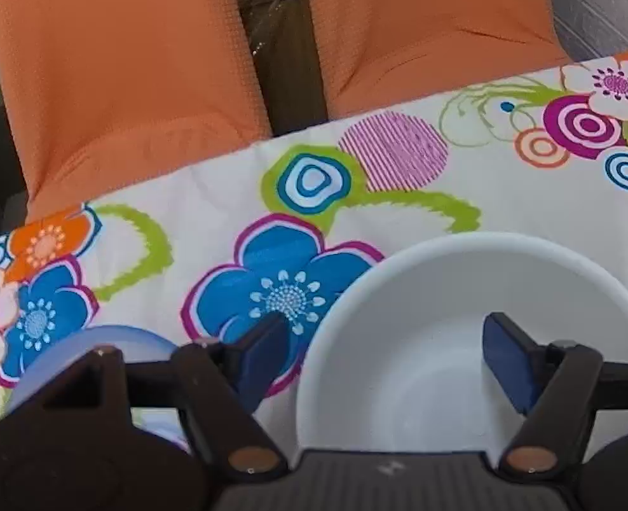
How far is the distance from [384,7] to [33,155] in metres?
0.562

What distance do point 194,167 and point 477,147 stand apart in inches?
6.07

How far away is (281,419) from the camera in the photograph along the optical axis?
178 millimetres

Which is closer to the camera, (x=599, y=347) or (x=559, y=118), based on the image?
(x=599, y=347)

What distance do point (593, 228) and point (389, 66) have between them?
0.512 m

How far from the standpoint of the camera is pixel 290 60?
0.831m

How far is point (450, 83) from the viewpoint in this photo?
0.612 metres

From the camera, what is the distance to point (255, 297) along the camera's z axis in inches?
8.18

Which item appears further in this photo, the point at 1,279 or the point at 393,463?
the point at 1,279

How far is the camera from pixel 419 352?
0.170 m

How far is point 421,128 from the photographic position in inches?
9.69

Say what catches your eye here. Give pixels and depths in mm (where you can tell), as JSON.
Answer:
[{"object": "floral tablecloth", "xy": [508, 178], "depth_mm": 221}, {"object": "white bowl", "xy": [444, 324], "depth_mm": 167}, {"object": "pale blue plate", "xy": [72, 357]}]

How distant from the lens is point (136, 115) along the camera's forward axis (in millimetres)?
631

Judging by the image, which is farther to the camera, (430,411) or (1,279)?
(1,279)

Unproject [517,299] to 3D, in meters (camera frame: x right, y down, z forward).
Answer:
(0.069, 0.016, 0.153)

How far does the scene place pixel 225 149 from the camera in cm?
60.0

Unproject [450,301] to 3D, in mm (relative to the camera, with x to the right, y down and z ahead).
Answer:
(47, 17, 162)
